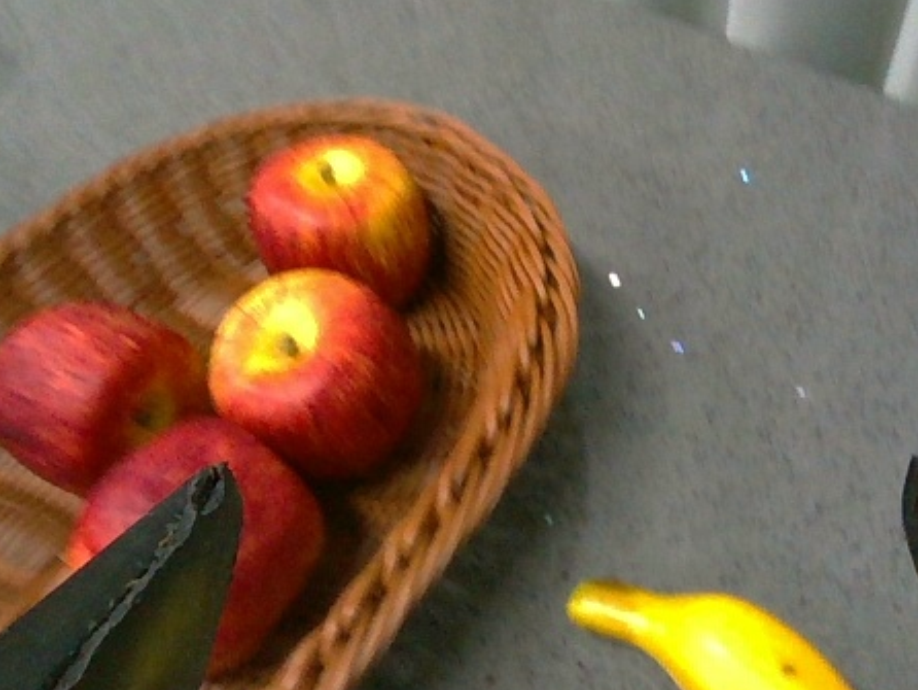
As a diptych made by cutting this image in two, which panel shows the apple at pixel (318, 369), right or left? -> left
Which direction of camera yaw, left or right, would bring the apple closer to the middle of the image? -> left
